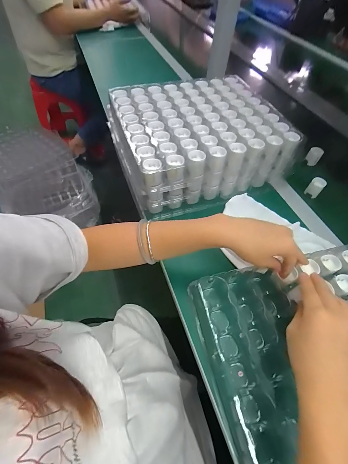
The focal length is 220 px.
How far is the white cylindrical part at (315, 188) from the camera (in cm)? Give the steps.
Edges: (325, 180), (310, 198)
Actual span ≈ 5.2 cm
Span in pixels = √((325 − 310)² + (198 − 180)²) = 23 px
Depth = focal length × actual span ÷ span in pixels = 220 × 5.2 ÷ 23 = 49.7 cm
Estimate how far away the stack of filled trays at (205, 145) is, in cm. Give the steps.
Edges: (126, 173), (303, 136)
Actual span ≈ 40.5 cm
Span in pixels = √((303 − 126)² + (173 − 136)²) = 181 px
Depth = focal length × actual span ÷ span in pixels = 220 × 40.5 ÷ 181 = 49.2 cm
